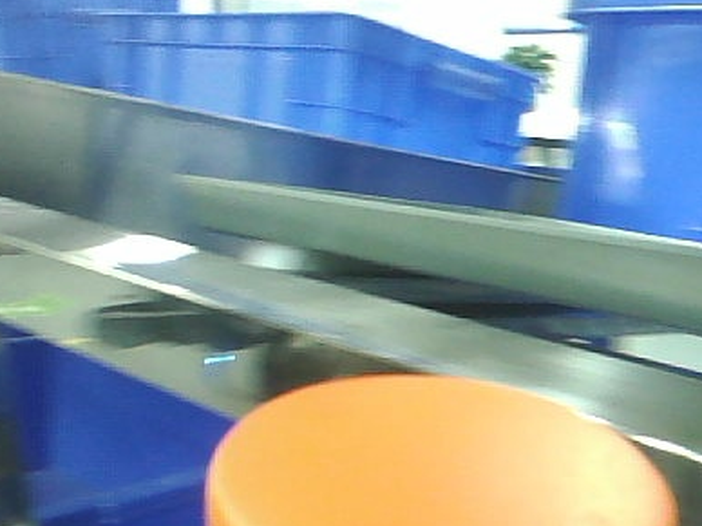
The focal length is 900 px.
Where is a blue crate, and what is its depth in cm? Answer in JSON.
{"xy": [339, 75], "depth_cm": 85.5}
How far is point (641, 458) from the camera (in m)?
0.09
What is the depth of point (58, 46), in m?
1.13
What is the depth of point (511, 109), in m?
1.03
